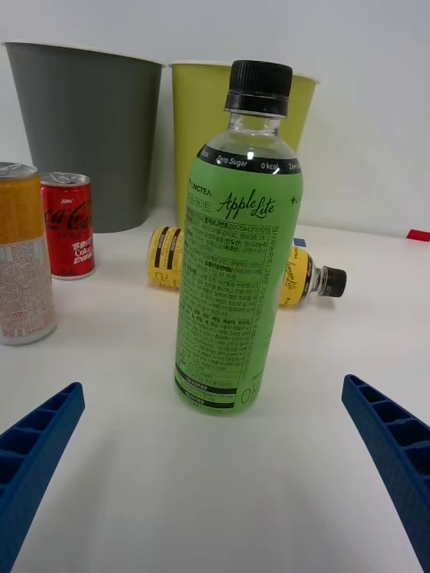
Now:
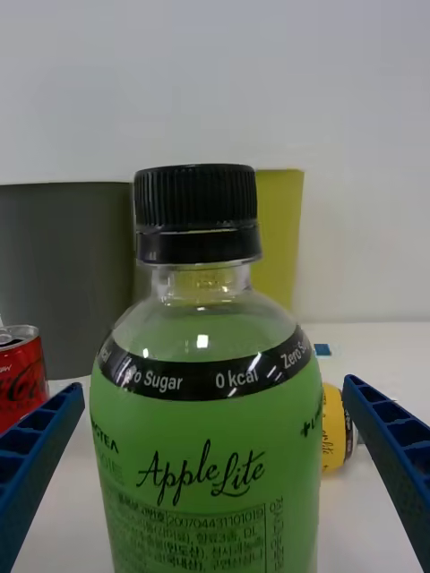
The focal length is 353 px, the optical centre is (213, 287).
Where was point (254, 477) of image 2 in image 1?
[269, 211]
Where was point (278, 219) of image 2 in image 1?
[286, 121]
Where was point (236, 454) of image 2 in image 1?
[264, 197]
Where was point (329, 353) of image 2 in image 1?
[304, 245]
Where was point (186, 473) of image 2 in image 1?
[242, 203]
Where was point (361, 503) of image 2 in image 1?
[306, 323]
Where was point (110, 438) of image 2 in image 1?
[207, 189]
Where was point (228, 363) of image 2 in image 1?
[267, 159]
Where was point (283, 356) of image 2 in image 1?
[289, 164]
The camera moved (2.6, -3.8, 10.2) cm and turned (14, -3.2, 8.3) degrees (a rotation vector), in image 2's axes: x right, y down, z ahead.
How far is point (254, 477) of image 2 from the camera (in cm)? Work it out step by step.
In image 1: (269, 211)
Lens distortion: small
Without the rotation = (269, 211) rotated by (-14, 3.2, -8.3) degrees = (283, 289)
Parallax in y = 289 − 477 = -188 px
Pixels from centre = 289 − 287 = 2 px
Depth = (focal length × move down − pixels from centre × move ahead) ÷ parallax = (353 × (-3.8) − 2 × 10.2) ÷ (-188) = (-1341.4 − 20.4) ÷ (-188) = -1361.8 ÷ (-188) = 7.2 cm
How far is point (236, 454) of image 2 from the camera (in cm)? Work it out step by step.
In image 1: (264, 197)
Lens distortion: small
Without the rotation = (264, 197) rotated by (-14, 3.2, -8.3) degrees = (275, 277)
Parallax in y = 277 − 454 = -177 px
Pixels from centre = 277 − 287 = -10 px
Depth = (focal length × move down − pixels from centre × move ahead) ÷ parallax = (353 × (-3.8) − (-10) × 10.2) ÷ (-177) = (-1341.4 − (-102)) ÷ (-177) = -1239.4 ÷ (-177) = 7.0 cm
